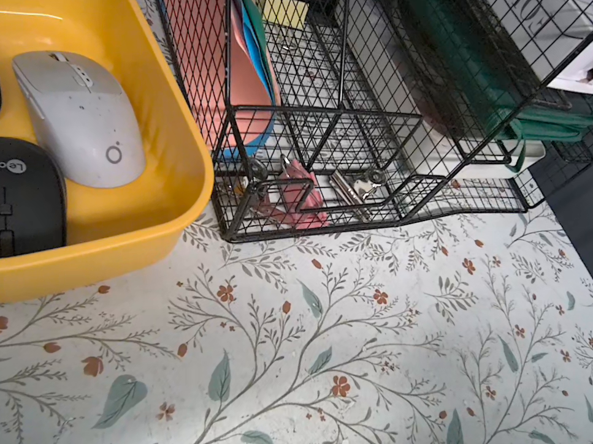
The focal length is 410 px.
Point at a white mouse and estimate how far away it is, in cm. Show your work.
Position in the image: (79, 105)
Edges: (60, 52), (106, 187)
Span in the image = √((106 − 60)² + (187 − 52)²) = 143 px
True span ≈ 9.0 cm
Depth = focal length × true span / span in the image = 410 × 9.0 / 143 = 25.8 cm
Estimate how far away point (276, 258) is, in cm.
32.8
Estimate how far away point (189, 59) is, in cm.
35.7
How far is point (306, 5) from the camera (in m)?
0.454
